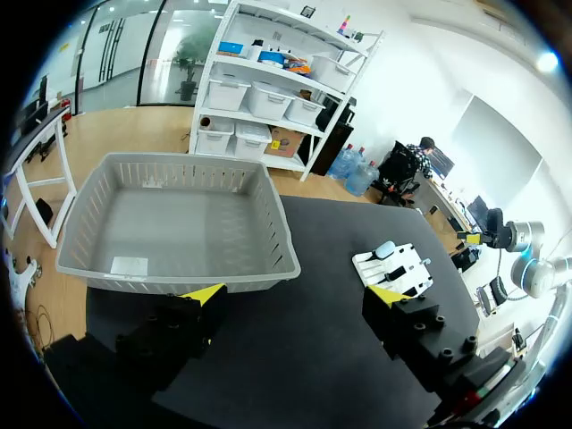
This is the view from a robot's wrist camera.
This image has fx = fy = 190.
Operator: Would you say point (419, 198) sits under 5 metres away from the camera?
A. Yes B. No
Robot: A.
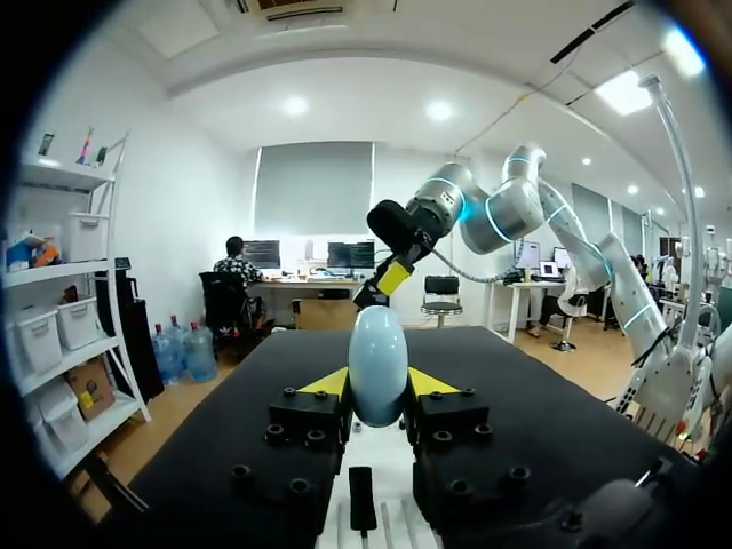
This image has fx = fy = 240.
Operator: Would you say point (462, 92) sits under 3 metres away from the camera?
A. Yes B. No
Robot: A.
